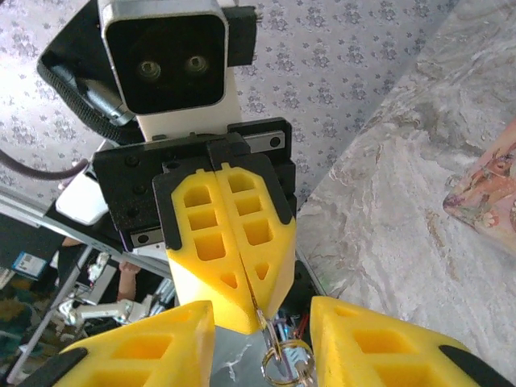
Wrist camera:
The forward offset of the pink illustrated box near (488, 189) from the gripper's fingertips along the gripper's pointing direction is 22.2 centimeters.
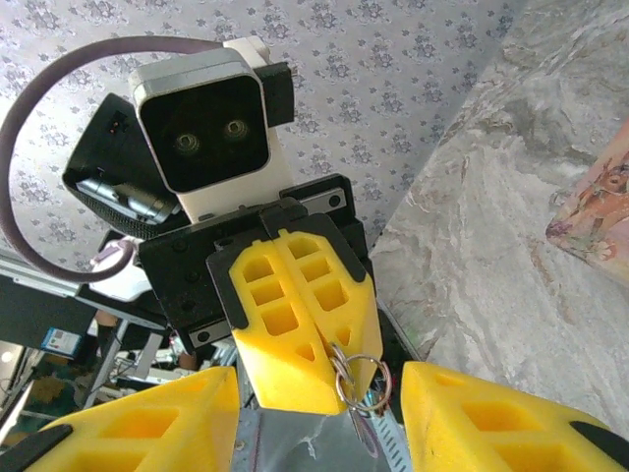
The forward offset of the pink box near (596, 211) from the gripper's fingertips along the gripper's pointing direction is 22.4 centimeters.
